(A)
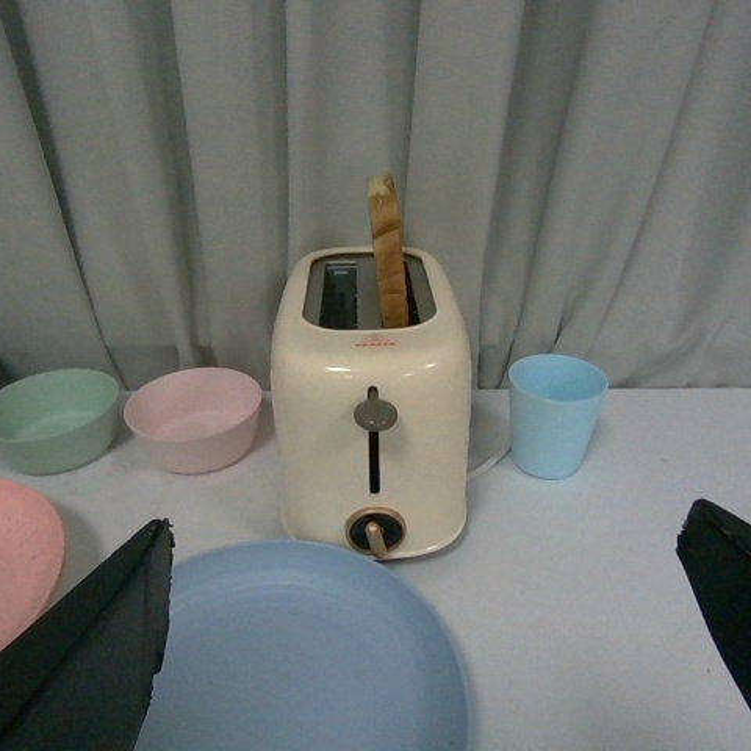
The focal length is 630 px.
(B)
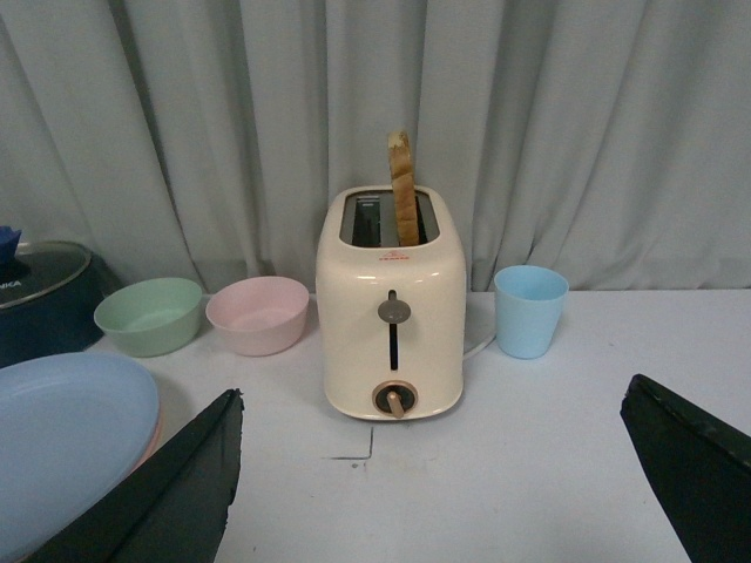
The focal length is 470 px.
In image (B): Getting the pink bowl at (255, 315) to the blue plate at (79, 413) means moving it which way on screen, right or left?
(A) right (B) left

B

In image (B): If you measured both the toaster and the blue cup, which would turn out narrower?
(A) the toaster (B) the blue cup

B

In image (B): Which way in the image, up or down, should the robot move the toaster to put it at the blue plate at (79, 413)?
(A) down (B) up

A

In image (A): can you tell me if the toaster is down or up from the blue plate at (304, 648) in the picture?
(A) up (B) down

A

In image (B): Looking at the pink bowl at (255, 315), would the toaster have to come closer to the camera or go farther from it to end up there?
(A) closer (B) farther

B

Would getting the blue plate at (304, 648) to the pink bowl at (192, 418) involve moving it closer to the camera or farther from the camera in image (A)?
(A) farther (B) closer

A

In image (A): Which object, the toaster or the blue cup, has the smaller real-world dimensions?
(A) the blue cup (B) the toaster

A

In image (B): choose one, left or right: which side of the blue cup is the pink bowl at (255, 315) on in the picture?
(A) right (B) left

B

